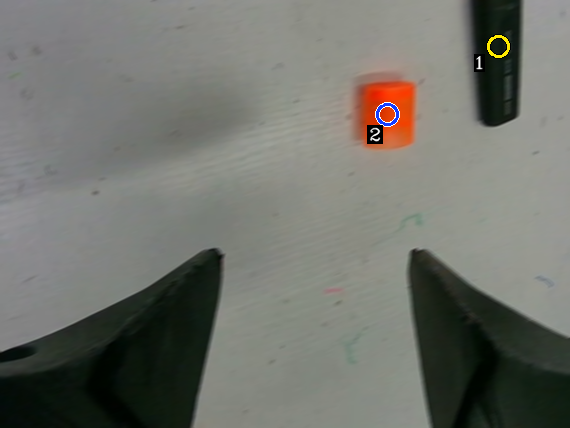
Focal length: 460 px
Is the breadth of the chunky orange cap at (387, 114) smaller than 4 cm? Yes.
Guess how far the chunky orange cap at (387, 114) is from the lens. It's about 22.5 cm away.
